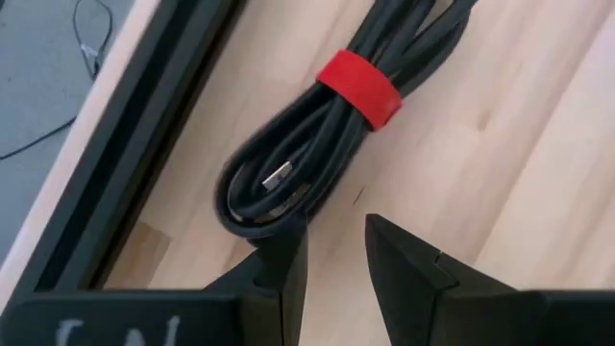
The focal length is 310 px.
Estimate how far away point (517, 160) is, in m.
0.12
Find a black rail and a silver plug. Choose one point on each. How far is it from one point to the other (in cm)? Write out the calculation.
Black rail: pixel (144, 125), depth ≈ 10.1 cm
Silver plug: pixel (279, 177), depth ≈ 10.7 cm
Gap in the image plane ≈ 4.6 cm
Depth gap = 10.7 - 10.1 = 0.6 cm
Distance = √(gap in the image plane² + depth gap²) = √(4.6² + 0.6²) = 4.6 cm
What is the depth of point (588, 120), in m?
0.12
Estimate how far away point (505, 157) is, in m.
0.12
